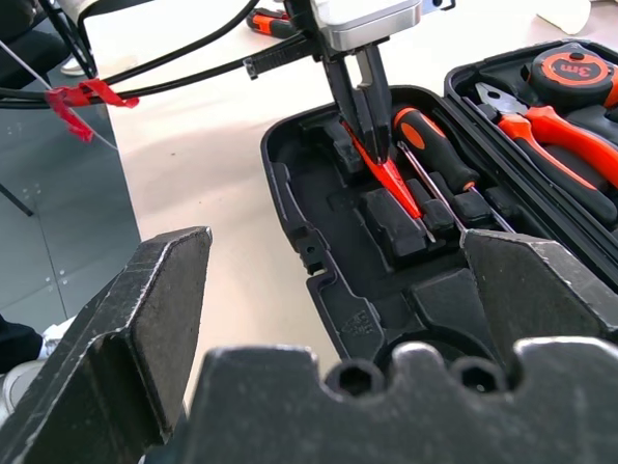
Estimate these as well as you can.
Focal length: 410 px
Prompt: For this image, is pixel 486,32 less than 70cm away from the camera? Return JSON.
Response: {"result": true}

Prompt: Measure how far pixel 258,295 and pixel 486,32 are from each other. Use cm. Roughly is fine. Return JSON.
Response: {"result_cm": 34}

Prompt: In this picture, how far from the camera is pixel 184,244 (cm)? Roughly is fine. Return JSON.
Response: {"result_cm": 8}

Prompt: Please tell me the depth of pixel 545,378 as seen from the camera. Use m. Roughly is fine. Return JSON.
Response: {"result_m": 0.05}

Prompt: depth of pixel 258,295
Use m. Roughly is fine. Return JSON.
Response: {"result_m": 0.23}

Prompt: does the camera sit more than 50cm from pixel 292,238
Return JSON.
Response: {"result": false}

